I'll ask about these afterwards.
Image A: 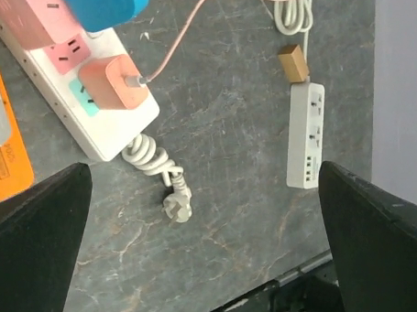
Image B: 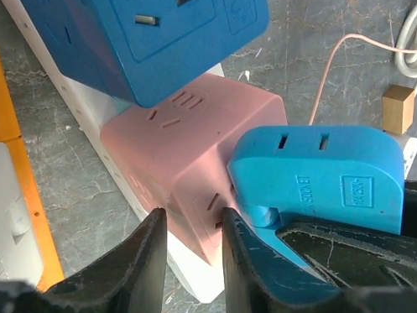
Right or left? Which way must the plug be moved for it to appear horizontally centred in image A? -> right
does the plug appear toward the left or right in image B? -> right
